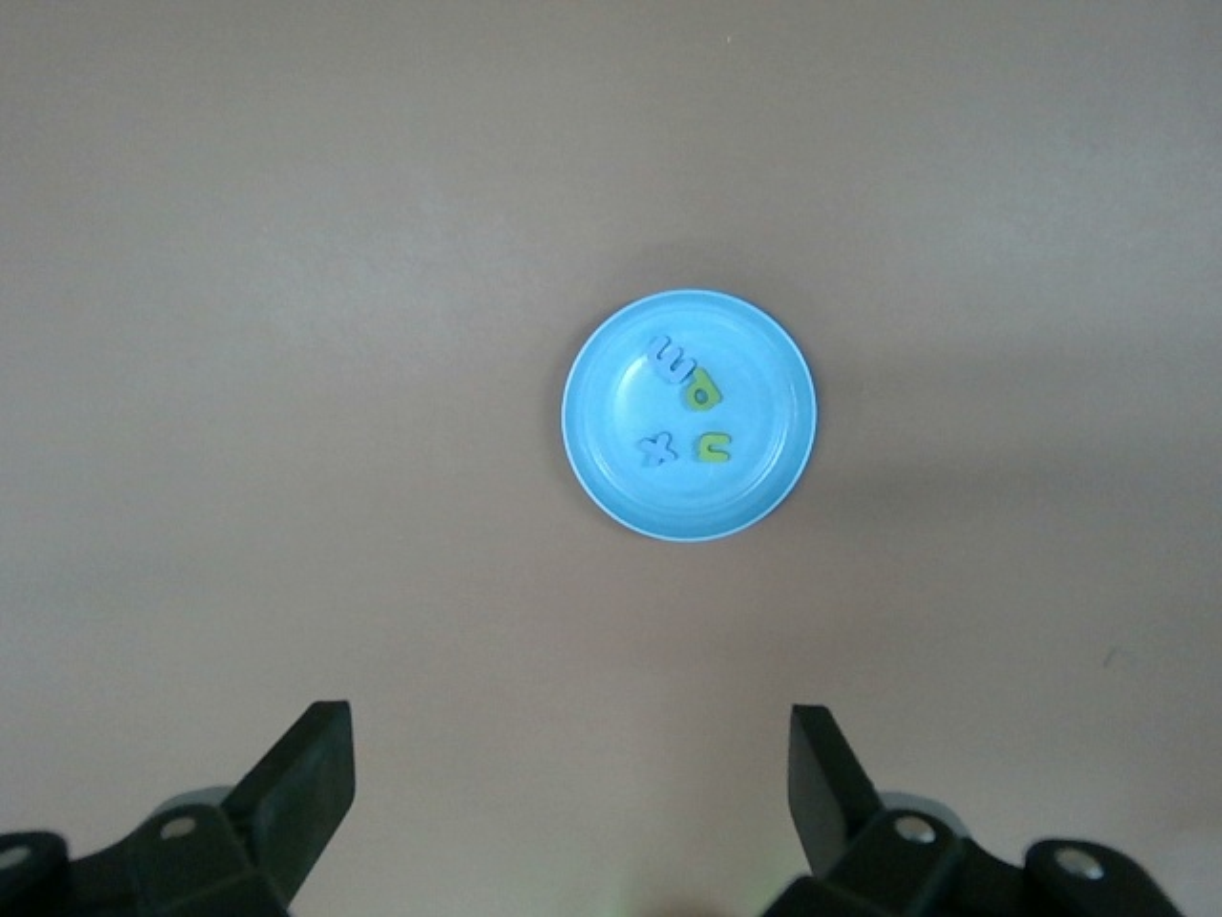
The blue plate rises 2.0 cm from the table.
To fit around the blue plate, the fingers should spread 20.0 cm.
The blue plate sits 60.3 cm from the camera.
